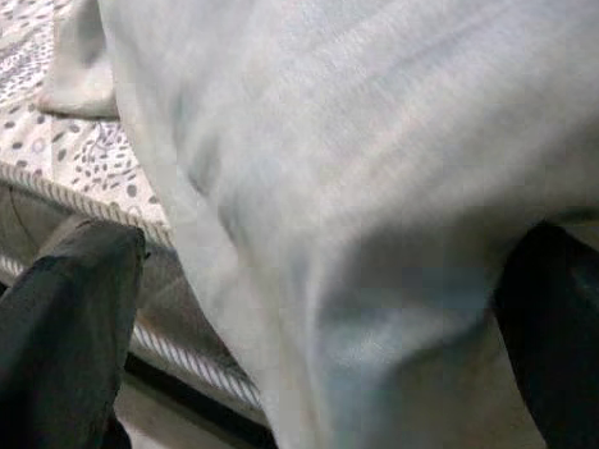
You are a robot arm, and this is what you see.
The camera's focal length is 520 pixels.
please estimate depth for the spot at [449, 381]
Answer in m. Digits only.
0.092

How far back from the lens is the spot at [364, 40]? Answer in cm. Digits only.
7.6

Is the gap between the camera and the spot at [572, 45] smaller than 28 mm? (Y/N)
N

